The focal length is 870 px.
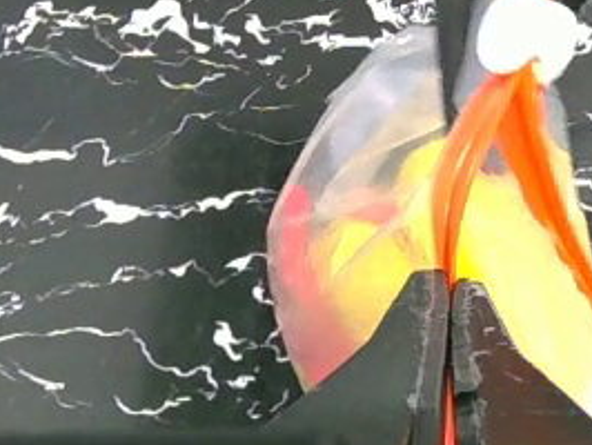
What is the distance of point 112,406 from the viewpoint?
0.489 metres

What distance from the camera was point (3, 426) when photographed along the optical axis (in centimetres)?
49.9

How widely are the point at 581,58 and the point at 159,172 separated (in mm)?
255

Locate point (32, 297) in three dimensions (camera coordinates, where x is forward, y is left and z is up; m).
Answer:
(0.518, 0.143, -0.041)

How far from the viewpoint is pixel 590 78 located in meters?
0.483

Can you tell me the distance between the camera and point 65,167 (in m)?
0.539

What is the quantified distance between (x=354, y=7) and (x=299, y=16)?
3.4 centimetres

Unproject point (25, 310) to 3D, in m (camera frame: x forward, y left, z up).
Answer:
(0.517, 0.146, -0.048)

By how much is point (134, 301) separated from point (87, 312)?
26mm

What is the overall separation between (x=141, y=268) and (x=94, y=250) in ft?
0.099

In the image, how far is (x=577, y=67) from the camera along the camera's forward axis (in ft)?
1.597

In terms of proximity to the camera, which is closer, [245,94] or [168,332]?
[168,332]

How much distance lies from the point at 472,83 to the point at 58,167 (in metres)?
0.408

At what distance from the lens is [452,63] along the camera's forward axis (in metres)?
0.176

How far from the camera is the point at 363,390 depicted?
0.097 m

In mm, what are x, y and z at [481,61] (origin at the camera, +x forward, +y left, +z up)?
(166, -36, 32)

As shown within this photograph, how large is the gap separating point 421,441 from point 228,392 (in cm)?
40.0

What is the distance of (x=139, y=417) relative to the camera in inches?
19.04

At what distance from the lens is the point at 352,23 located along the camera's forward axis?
52.7cm
